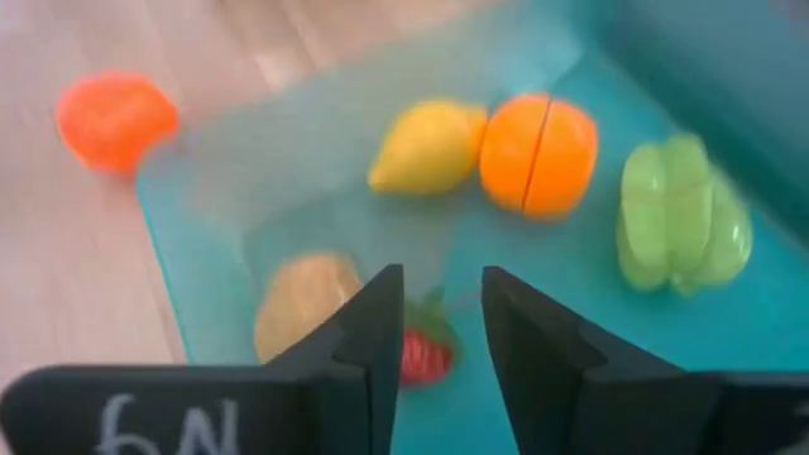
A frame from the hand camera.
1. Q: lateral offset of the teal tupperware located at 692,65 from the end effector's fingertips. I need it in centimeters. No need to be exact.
13 to the right
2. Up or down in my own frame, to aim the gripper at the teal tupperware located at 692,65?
up
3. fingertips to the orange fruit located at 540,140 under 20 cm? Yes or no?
yes
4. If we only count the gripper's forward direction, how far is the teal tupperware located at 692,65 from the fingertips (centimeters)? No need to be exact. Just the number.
12
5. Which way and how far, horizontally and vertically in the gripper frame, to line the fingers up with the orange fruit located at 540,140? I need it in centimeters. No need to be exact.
5 to the right, 3 up
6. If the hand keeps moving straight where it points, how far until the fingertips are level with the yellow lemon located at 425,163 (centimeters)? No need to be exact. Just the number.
9
